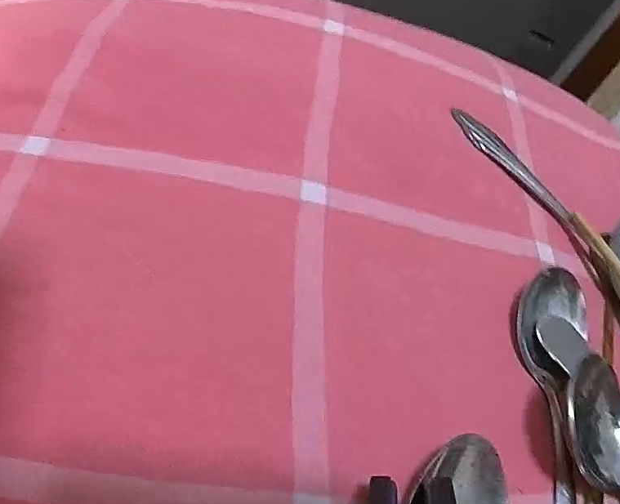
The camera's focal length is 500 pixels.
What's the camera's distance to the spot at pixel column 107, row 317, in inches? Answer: The camera is 5.0in from the spot at pixel column 107, row 317.
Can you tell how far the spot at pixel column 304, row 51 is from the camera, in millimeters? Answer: I'd say 218mm.
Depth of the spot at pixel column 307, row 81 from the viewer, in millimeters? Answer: Looks like 208mm.
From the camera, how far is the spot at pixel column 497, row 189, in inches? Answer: 8.3in.
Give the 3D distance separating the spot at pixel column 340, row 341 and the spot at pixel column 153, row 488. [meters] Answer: My estimate is 0.067m.
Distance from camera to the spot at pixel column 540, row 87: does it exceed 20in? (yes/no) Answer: no
